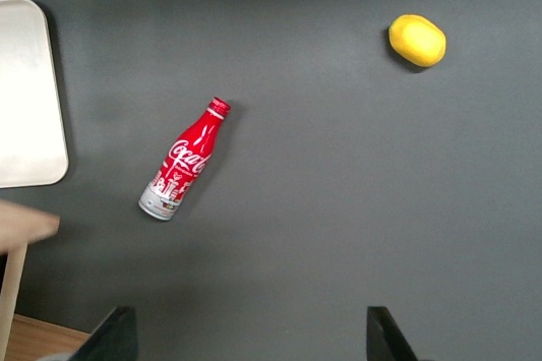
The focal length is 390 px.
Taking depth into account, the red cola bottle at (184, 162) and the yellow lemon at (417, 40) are 34.7cm apart.
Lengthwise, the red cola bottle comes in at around 19.2cm.
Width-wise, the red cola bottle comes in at 4.9cm.
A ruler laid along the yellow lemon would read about 8.3cm.
